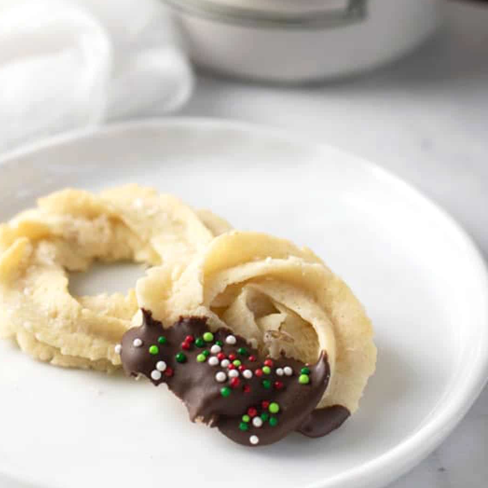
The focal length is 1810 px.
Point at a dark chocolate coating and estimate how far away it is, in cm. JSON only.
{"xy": [240, 394], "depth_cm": 40.2}
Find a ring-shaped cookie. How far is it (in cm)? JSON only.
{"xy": [74, 248], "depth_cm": 45.3}
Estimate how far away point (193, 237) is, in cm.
44.6
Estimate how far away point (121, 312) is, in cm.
43.0
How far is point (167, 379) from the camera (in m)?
0.410
